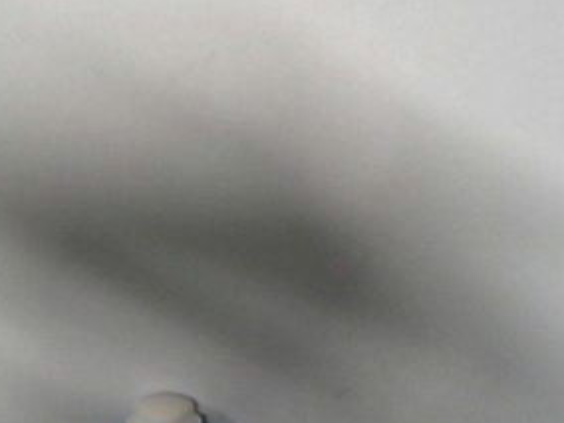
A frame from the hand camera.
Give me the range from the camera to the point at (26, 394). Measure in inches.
6.0 inches

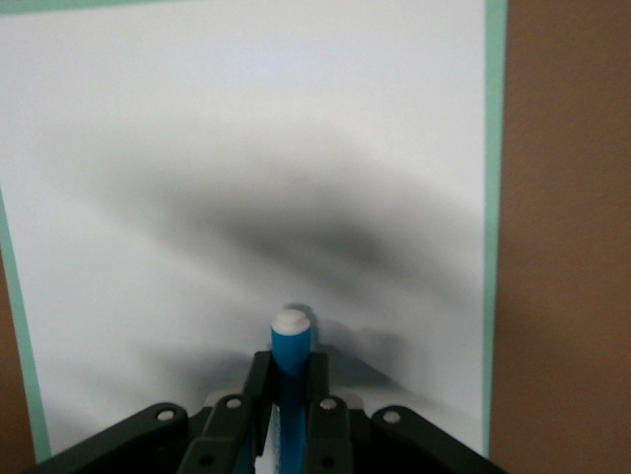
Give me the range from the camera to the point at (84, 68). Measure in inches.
6.2 inches

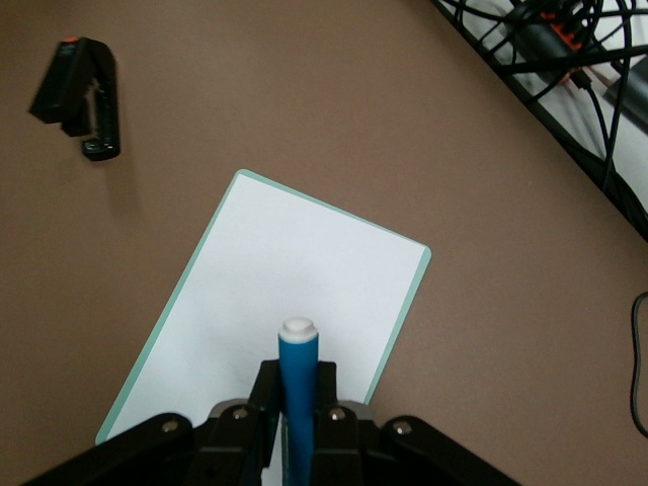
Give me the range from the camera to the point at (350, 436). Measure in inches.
4.2 inches

